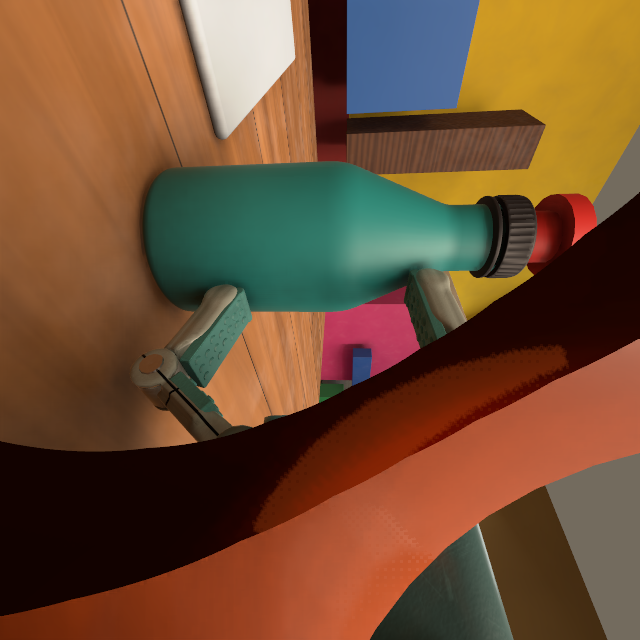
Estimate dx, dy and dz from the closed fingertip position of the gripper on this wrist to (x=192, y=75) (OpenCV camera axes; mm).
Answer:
(-59, -103, 26)

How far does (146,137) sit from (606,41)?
188.1cm

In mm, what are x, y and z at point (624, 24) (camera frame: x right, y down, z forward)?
(1138, -1104, 1156)

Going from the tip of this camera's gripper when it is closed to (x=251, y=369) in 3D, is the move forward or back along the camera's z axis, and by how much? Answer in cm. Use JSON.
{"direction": "forward", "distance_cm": 11.9}

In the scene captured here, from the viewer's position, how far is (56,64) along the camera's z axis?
0.078 m

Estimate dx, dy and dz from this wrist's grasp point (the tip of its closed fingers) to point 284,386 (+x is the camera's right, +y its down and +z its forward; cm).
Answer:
(-4.1, 9.1, 24.7)

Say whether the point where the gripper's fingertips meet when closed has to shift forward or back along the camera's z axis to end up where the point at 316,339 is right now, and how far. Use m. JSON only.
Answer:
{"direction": "forward", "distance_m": 0.636}

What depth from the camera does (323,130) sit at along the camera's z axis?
4.758 ft

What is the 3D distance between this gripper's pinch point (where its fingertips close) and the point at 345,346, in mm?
1271

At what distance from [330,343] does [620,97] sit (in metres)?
1.614

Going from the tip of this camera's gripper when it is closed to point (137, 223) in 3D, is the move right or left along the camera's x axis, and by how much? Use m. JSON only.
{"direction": "left", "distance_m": 0.063}

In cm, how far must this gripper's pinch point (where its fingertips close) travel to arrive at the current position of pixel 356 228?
2.8

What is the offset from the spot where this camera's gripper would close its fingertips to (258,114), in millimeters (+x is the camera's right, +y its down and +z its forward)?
(-49, -157, 135)

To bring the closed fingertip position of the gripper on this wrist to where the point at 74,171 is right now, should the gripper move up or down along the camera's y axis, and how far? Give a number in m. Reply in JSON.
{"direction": "up", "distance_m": 0.028}

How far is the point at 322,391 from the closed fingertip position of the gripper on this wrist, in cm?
146.5

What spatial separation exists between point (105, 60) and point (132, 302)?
0.241 ft

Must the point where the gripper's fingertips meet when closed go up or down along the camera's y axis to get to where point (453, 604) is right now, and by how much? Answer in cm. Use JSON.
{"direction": "down", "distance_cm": 5.1}

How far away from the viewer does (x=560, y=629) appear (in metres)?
1.387

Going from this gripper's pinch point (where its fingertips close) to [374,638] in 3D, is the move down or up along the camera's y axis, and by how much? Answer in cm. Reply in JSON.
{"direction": "down", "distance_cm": 5.4}

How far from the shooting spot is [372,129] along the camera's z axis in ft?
3.833
